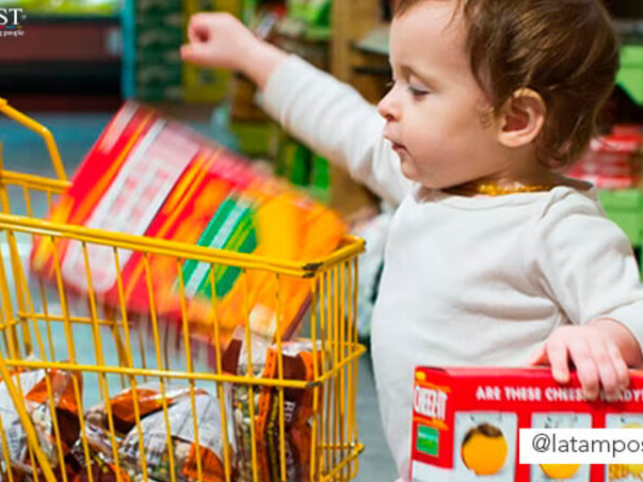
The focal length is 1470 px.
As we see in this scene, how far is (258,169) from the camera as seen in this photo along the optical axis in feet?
5.29

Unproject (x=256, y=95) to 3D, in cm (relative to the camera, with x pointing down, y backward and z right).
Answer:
(-78, -786, -35)

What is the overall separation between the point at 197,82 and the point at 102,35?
1028mm

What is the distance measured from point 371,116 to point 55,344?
219 centimetres

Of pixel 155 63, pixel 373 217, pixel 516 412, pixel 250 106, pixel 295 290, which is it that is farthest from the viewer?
pixel 155 63

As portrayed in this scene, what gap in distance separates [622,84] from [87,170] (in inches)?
84.6

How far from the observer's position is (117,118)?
153 centimetres

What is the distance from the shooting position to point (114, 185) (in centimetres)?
149

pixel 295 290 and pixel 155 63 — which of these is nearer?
pixel 295 290

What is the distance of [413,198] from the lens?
1.65 m

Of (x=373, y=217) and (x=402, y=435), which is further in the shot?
(x=373, y=217)

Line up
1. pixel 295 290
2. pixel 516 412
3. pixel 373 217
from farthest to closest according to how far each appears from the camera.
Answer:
1. pixel 373 217
2. pixel 295 290
3. pixel 516 412

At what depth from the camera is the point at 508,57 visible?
4.87 feet

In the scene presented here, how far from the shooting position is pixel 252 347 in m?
1.42

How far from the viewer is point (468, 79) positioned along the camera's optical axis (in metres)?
1.50

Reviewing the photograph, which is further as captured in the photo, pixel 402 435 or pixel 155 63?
pixel 155 63

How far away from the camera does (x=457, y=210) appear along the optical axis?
5.17 feet

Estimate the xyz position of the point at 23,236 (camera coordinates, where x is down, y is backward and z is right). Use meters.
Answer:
(-0.01, -4.51, -0.92)

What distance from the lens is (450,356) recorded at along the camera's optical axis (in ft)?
5.12

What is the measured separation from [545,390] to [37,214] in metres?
5.46

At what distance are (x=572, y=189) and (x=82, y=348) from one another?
2667 mm

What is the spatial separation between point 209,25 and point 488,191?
0.40m

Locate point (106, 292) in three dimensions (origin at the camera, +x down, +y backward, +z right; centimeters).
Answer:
(5, -148, -22)
